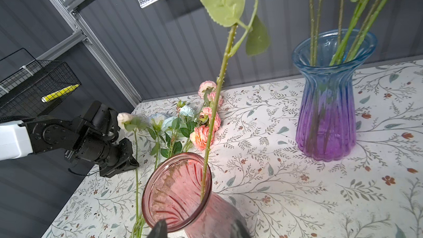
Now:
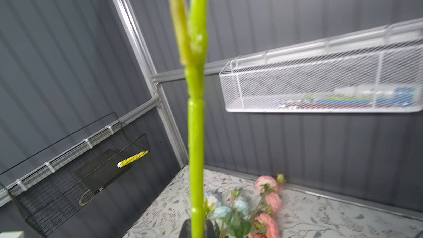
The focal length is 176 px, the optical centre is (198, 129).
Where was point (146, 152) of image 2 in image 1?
[76, 85]
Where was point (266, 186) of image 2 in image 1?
[207, 90]
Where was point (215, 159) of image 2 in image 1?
[164, 88]
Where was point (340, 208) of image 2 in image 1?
[270, 88]
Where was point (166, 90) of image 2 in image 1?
[87, 19]
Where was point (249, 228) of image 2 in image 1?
[195, 125]
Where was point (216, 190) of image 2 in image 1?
[167, 112]
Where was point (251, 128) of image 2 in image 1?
[183, 35]
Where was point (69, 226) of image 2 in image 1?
[14, 178]
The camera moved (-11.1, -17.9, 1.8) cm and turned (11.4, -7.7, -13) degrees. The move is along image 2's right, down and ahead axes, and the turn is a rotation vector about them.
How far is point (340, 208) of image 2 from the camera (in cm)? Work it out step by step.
Same point in image 1: (270, 88)
Lens distortion: small, but non-square pixels can throw off triangulation
Depth by eye ≈ 54.5 cm
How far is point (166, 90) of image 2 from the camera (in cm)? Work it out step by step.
Same point in image 1: (87, 19)
Lens distortion: small, but non-square pixels can throw off triangulation
Depth by eye ≈ 84.2 cm
